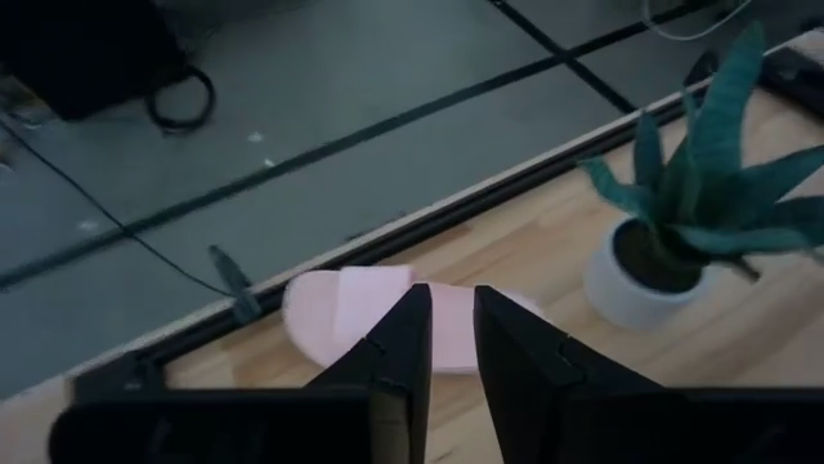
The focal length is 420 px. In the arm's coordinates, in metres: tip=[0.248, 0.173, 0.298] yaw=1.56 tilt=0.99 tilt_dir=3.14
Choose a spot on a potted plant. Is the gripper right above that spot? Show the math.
Potted plant: pixel (730, 197)
Spot straight below the gripper: below the picture
Gap right in the picture ≈ 0.219 m
Gap up in the picture ≈ 0.154 m
Picture right, in the arm's axes = (cos(yaw), sin(yaw)) = (cos(1.56), sin(1.56)) = (0.011, 1.000)
Picture up, in the arm's axes = (-sin(yaw), cos(yaw)) = (-1.000, 0.011)
Move = gap right * picture right + gap up * picture up = 0.219 * (0.011, 1.000) + 0.154 * (-1.000, 0.011) = (-0.152, 0.221) m
New position = tip + move = (0.248, 0.173) + (-0.152, 0.221) = (0.096, 0.394) m
Length of the move = sqrt((-0.152)^2 + 0.221^2) = 0.268 m
Lined up (within 0.02 m)? 0.268 >= 0.02, so no
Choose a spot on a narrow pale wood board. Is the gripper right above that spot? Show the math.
Narrow pale wood board: pixel (742, 339)
Spot straight below the gripper: below the picture
Gap right in the picture ≈ 0.305 m
Gap up in the picture ≈ 0.109 m
Picture right, in the arm's axes = (cos(yaw), sin(yaw)) = (cos(1.56), sin(1.56)) = (0.011, 1.000)
Picture up, in the arm's axes = (-sin(yaw), cos(yaw)) = (-1.000, 0.011)
Move = gap right * picture right + gap up * picture up = 0.305 * (0.011, 1.000) + 0.109 * (-1.000, 0.011) = (-0.106, 0.306) m
New position = tip + move = (0.248, 0.173) + (-0.106, 0.306) = (0.142, 0.479) m
Length of the move = sqrt((-0.106)^2 + 0.306^2) = 0.324 m
Lined up (within 0.02 m)? 0.324 >= 0.02, so no
